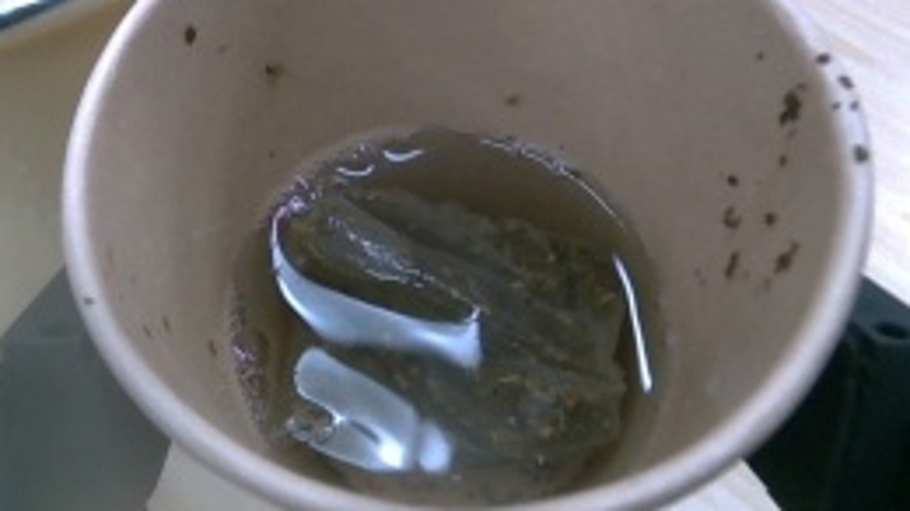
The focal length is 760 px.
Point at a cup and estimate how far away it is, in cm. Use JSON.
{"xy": [477, 1], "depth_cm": 9.8}
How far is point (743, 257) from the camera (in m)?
0.080
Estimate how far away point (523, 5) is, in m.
0.097
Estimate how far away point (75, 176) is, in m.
0.069
